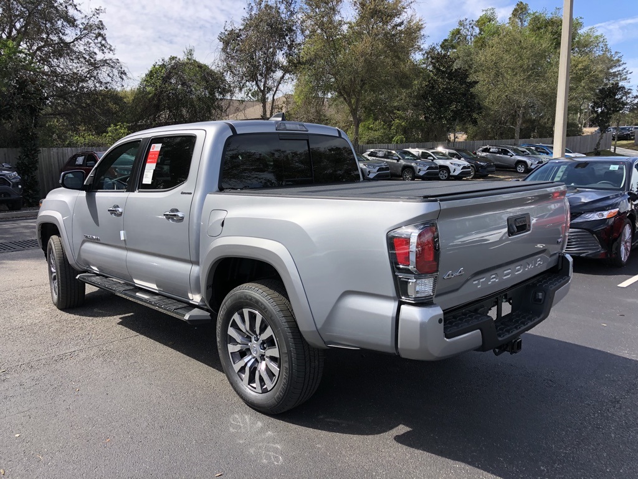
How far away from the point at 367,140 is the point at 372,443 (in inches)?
1474

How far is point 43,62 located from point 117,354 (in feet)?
78.9

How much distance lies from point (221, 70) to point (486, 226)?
2758 centimetres

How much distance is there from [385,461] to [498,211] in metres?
1.62

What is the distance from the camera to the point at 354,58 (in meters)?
28.4

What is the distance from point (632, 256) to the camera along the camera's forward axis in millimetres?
8742

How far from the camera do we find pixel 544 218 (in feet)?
11.8

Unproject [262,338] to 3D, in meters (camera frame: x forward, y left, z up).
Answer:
(3.38, 0.37, -0.66)

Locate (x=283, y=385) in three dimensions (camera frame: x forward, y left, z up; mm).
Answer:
(3227, 223, -922)

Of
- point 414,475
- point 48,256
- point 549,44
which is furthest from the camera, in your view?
point 549,44

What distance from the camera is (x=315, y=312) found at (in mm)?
2982

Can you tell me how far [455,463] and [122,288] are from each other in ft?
10.5

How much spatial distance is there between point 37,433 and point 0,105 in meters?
17.8

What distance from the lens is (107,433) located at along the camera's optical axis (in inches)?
128

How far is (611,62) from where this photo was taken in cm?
4656

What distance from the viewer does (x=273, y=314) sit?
3.20m

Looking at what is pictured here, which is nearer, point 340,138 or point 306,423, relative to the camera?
point 306,423

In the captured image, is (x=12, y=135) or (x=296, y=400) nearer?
(x=296, y=400)

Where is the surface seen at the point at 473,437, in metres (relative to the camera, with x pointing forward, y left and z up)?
(3.16, -0.96, -1.23)

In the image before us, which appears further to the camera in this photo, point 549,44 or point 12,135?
point 549,44

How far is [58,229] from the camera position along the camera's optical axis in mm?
5809

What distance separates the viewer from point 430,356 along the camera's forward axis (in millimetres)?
2691

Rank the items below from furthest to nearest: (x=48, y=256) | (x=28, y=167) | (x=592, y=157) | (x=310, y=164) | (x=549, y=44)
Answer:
(x=549, y=44), (x=28, y=167), (x=592, y=157), (x=48, y=256), (x=310, y=164)
